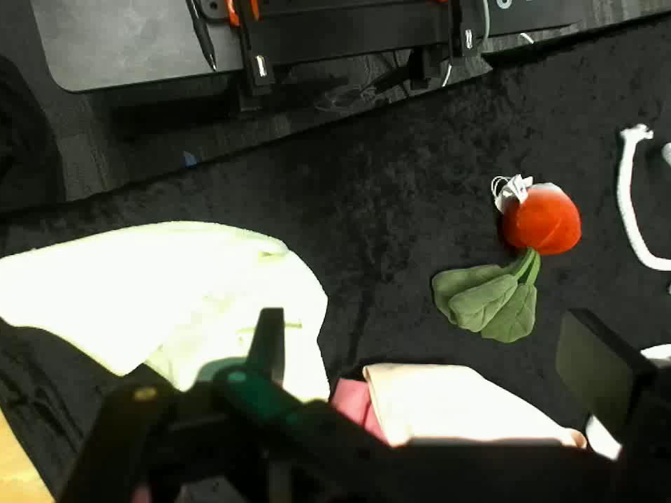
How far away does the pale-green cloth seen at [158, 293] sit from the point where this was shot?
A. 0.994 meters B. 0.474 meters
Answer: B
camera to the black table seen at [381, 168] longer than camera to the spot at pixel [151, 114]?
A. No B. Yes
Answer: A
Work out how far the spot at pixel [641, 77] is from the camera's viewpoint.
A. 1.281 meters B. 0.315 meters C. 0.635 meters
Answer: C
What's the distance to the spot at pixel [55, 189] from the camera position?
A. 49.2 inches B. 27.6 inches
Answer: A
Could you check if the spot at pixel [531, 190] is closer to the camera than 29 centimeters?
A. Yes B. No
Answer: B
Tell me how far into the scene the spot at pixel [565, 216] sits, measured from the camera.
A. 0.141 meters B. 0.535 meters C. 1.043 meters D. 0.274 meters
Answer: B
